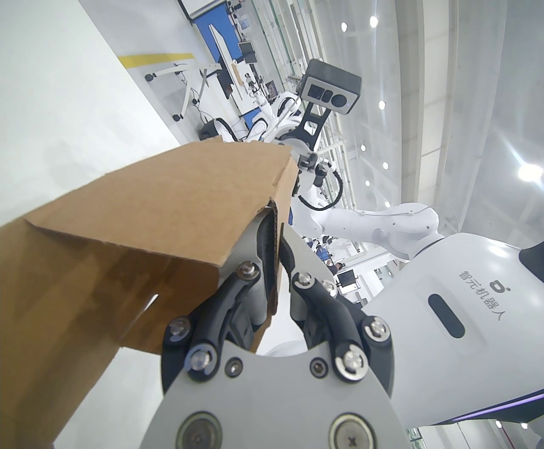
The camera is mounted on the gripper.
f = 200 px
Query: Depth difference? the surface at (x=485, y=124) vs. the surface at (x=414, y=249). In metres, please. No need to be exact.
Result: Approx. 2.8 meters
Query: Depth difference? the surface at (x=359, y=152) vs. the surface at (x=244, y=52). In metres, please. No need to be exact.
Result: Approx. 2.8 meters
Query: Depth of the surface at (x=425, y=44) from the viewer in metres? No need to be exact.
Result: Approx. 3.2 meters
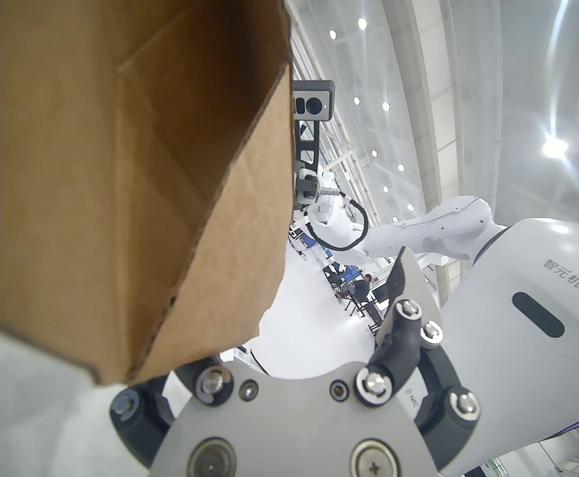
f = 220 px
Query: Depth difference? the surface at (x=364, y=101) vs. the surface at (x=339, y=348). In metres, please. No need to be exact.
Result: Approx. 2.1 meters
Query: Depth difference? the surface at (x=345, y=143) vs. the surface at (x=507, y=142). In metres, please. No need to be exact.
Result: Approx. 2.5 meters
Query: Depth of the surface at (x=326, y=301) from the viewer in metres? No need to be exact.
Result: Approx. 4.1 meters
